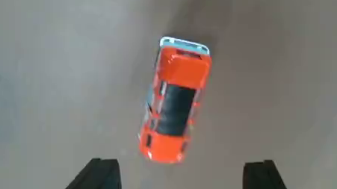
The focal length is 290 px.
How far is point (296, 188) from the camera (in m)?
0.382
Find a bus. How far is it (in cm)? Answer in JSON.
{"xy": [175, 100], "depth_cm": 26.5}
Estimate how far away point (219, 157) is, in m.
0.349
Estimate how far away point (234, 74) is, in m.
0.321
